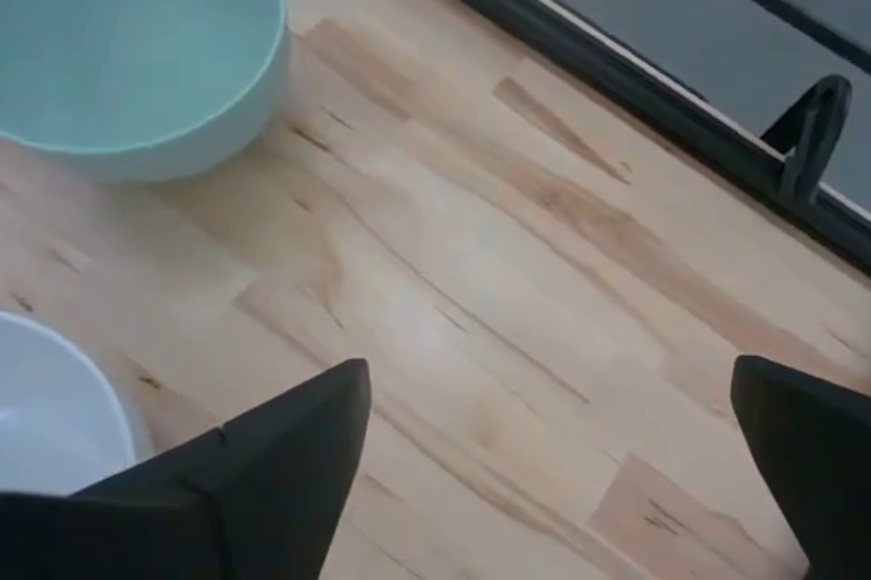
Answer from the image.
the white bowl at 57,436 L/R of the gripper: left
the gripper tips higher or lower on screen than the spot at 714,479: higher
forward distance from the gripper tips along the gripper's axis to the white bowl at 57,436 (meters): 0.113
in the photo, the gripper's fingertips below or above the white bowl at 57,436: above
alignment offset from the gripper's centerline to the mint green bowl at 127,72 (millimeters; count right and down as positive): [-229, -62]
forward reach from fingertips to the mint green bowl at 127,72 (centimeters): 23.7
